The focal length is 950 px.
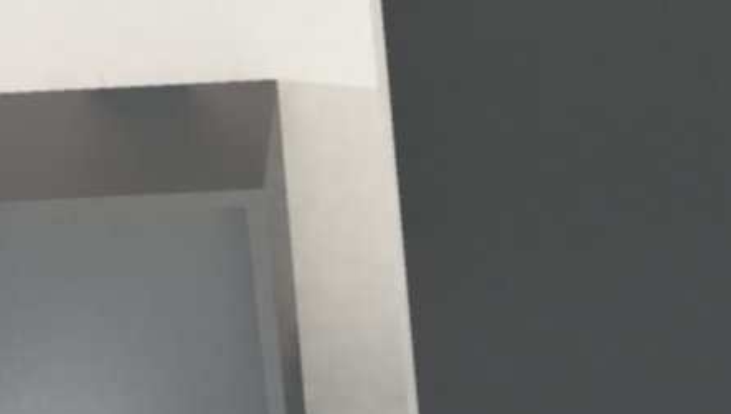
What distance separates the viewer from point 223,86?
16.4cm

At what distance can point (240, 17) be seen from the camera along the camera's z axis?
0.162 meters

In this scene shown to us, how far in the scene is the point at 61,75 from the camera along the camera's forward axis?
0.165m

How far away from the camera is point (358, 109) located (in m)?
0.170

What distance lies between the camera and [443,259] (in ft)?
3.611

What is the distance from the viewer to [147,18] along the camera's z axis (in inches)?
6.35

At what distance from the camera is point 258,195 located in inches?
5.05

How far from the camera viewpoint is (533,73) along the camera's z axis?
100.3cm

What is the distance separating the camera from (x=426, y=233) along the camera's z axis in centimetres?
108.4
